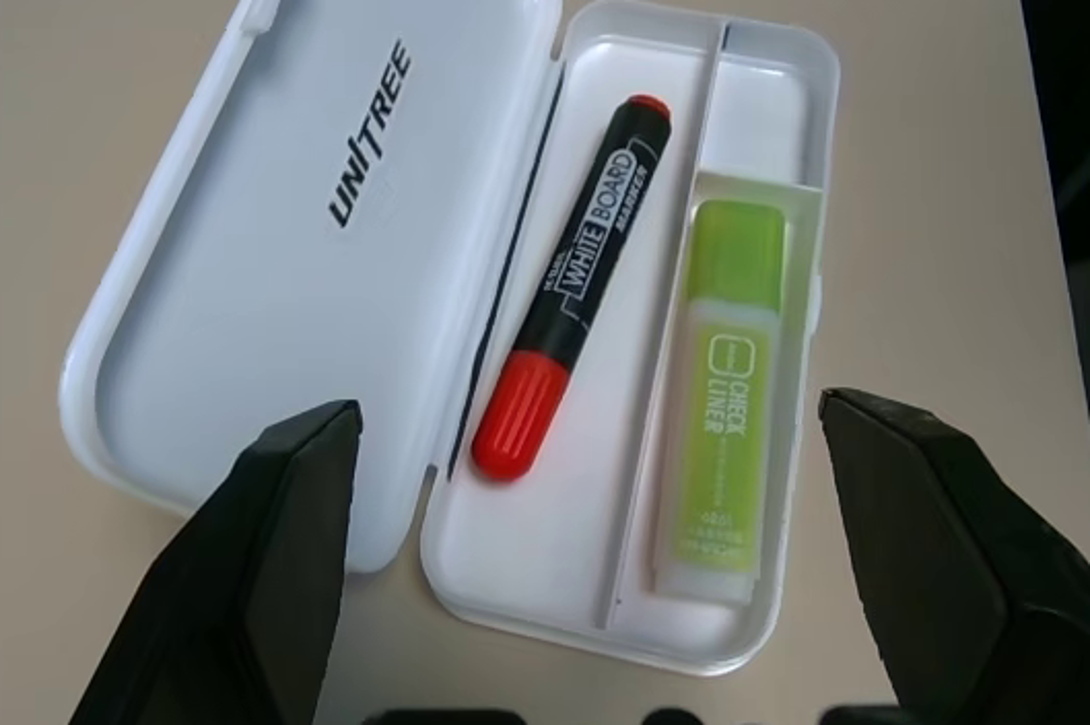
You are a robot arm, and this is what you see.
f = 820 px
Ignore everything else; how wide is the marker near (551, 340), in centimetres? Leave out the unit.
1.6
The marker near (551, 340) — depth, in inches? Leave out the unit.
8.2
